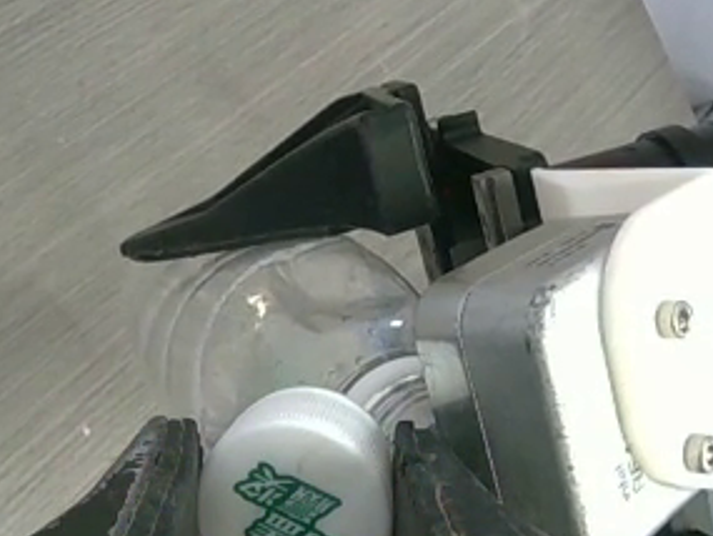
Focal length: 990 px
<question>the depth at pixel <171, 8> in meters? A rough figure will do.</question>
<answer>approx. 0.46 m</answer>
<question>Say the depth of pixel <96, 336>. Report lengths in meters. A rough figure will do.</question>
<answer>approx. 0.41 m</answer>
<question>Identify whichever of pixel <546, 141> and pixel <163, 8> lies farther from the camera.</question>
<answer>pixel <546, 141></answer>
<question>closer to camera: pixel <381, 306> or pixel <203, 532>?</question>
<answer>pixel <203, 532></answer>
